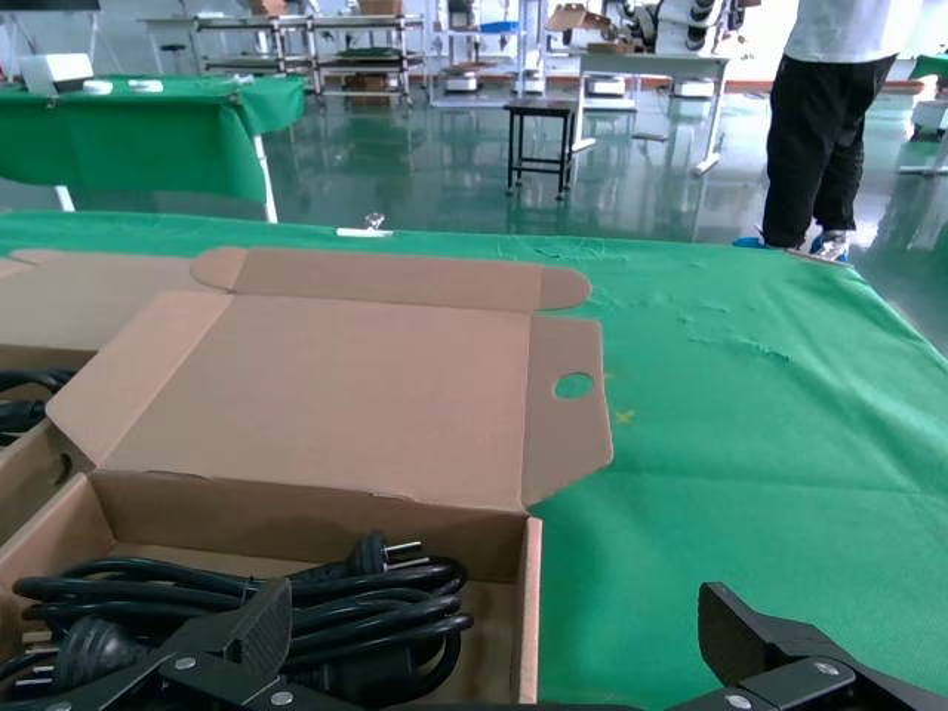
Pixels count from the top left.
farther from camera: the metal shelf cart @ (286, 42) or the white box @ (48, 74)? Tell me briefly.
the metal shelf cart

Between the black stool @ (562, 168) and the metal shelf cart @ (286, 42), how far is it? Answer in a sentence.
That's roughly 355.0 centimetres.

